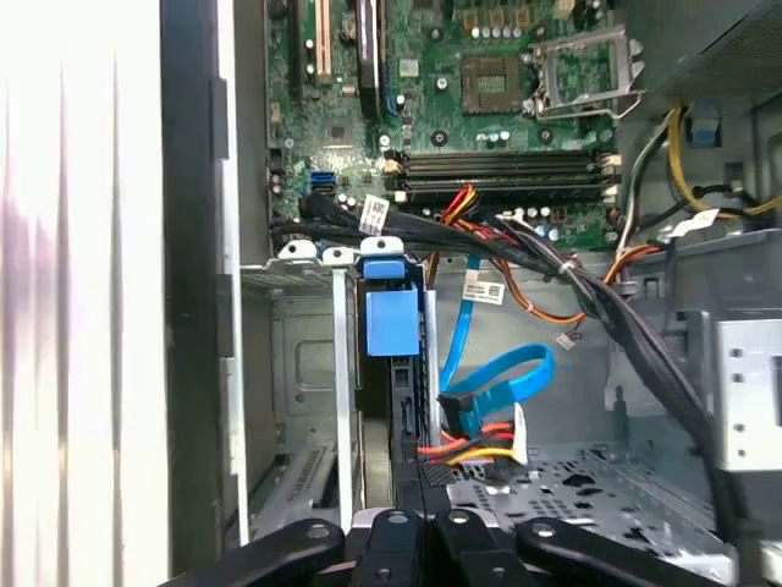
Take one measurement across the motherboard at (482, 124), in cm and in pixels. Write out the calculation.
Real span ≈ 24.2 cm
Endpoints: (269, 124), (613, 124)
Apparent span = 613 − 269 = 344 px
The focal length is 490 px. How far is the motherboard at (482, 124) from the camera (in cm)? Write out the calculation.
Distance = focal length × real span ÷ apparent span = 490 × 24.2 ÷ 344 = 34.5 cm
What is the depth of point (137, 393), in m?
0.357
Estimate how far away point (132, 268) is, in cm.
35.9
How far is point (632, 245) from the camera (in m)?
0.348
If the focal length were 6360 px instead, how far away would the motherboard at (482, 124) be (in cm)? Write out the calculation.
Distance = focal length × real span ÷ apparent span = 6360 × 24.2 ÷ 344 = 447.4 cm
